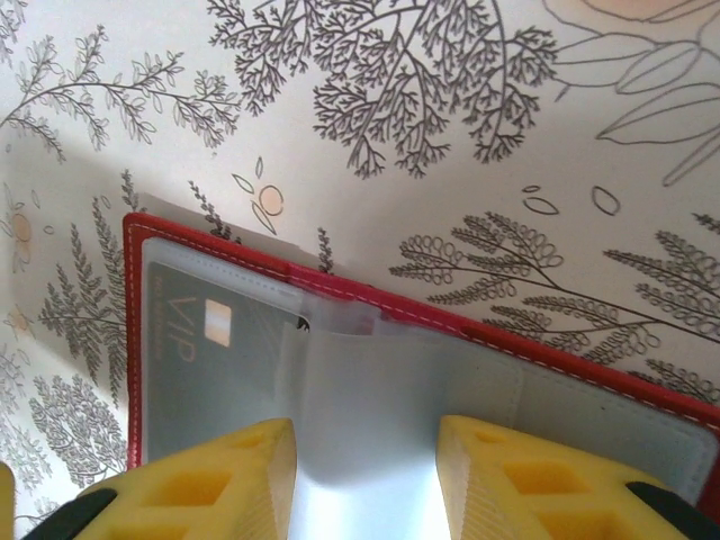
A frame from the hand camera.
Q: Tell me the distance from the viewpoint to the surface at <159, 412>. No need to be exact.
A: 13 cm.
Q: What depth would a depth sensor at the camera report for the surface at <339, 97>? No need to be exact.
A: 9 cm.
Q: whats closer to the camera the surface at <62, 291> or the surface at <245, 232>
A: The surface at <245, 232>.
